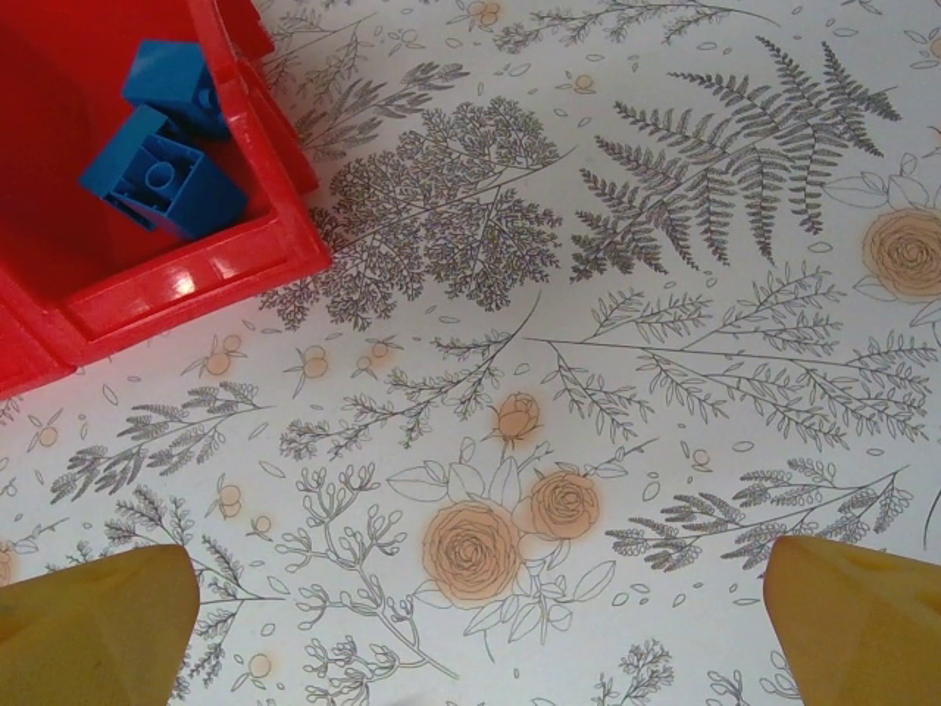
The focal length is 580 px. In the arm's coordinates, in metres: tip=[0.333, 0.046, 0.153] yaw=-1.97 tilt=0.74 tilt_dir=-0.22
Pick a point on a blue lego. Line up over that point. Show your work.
Blue lego: pixel (168, 80)
Spot straight below the gripper: (538, 541)
Error right in the picture ≈ -0.157 m
Error up in the picture ≈ 0.207 m
Picture right, in the arm's axes = (cos(yaw), sin(yaw)) = (cos(-1.97), sin(-1.97)) = (-0.389, -0.921)
Picture up, in the arm's axes = (-sin(yaw), cos(yaw)) = (0.921, -0.389)
Move = error right × picture right + error up × picture up = -0.157 × (-0.389, -0.921) + 0.207 × (0.921, -0.389) = (0.252, 0.064) m
New position = tip + move = (0.333, 0.046) + (0.252, 0.064) = (0.585, 0.110) m
Distance to move = √(0.252² + 0.064²) = 0.260 m
Lined up before moving (within 0.02 m)? 0.260 ≥ 0.02, so no
